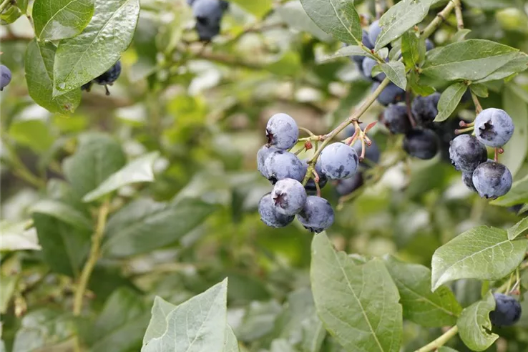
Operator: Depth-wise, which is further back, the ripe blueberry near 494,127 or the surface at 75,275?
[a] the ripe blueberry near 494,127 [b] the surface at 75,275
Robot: [b] the surface at 75,275
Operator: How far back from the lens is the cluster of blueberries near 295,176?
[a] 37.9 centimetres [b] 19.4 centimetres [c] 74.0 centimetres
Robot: [a] 37.9 centimetres
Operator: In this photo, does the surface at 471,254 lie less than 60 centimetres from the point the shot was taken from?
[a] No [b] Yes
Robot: [b] Yes
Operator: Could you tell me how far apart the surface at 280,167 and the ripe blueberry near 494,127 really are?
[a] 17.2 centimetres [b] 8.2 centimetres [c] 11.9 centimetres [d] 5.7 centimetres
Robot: [b] 8.2 centimetres
